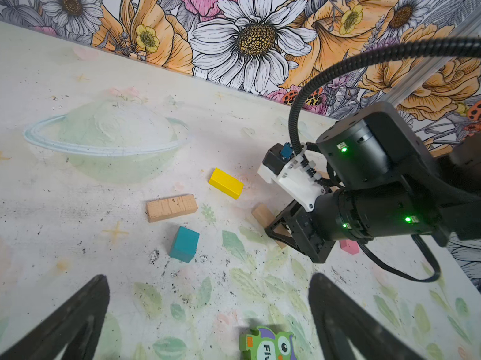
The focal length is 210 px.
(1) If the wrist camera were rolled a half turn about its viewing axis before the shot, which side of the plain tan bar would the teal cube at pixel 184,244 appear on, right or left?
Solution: right
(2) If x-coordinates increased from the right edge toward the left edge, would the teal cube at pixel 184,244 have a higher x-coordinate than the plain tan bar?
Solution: yes
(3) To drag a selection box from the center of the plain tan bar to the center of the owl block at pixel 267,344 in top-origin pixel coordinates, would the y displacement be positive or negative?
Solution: positive
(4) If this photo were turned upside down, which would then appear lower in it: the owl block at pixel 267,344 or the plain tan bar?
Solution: the plain tan bar
